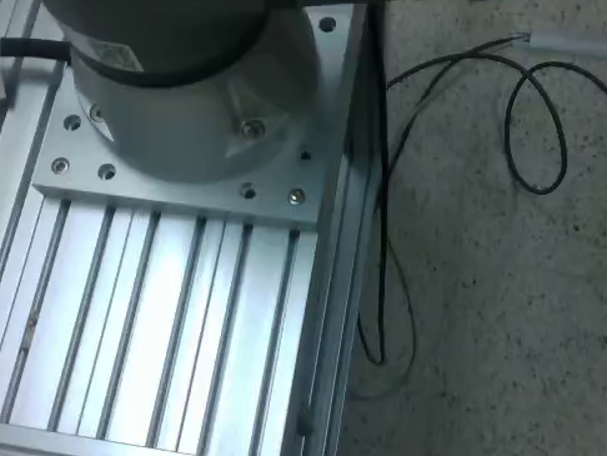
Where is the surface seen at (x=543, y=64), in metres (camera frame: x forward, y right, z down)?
(1.339, 0.418, -0.284)

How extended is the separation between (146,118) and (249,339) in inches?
5.59

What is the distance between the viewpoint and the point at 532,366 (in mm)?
1201

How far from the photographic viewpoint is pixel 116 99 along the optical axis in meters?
0.410

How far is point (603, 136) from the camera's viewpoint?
1.315 meters

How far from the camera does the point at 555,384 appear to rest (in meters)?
1.189

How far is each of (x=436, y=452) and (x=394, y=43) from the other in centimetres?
72.8

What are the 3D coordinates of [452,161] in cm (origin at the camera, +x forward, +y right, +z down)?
(132.6, 25.9, -11.5)

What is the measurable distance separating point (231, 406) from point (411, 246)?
871mm

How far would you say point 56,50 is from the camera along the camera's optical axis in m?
0.500

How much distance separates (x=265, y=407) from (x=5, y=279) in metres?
0.183

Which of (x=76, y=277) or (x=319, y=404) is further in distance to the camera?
(x=319, y=404)

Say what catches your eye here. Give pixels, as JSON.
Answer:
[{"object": "black cable", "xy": [535, 116]}]

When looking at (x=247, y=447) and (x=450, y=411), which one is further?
(x=450, y=411)

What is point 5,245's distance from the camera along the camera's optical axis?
0.490 m

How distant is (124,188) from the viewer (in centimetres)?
47.1

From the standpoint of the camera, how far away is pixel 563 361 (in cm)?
119.9

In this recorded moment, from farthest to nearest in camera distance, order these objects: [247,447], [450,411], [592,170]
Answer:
1. [592,170]
2. [450,411]
3. [247,447]
